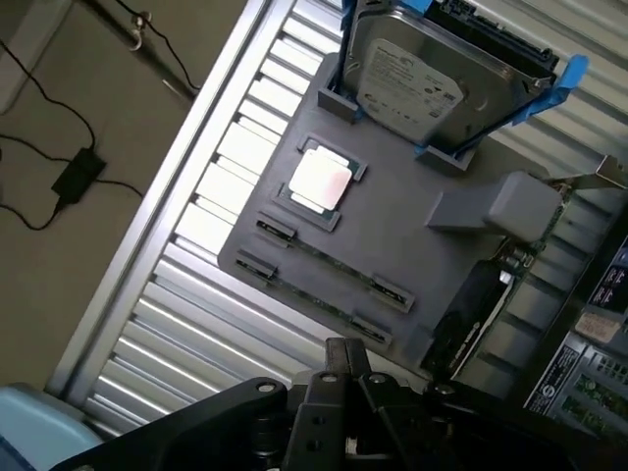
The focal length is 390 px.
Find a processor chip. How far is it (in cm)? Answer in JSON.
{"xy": [321, 177], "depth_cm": 31.3}
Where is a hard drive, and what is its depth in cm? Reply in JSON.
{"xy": [439, 76], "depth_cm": 20.7}
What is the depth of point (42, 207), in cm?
119.5
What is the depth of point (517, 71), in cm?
17.7
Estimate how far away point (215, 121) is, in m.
0.34
